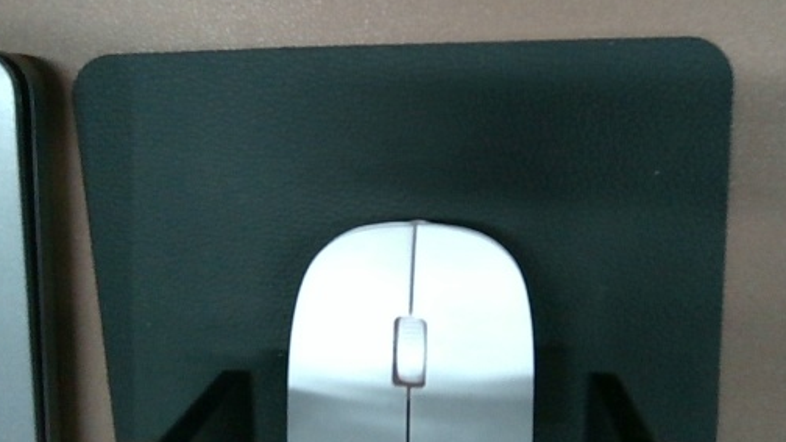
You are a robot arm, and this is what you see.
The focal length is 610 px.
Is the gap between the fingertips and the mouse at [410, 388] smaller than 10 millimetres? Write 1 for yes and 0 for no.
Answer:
0
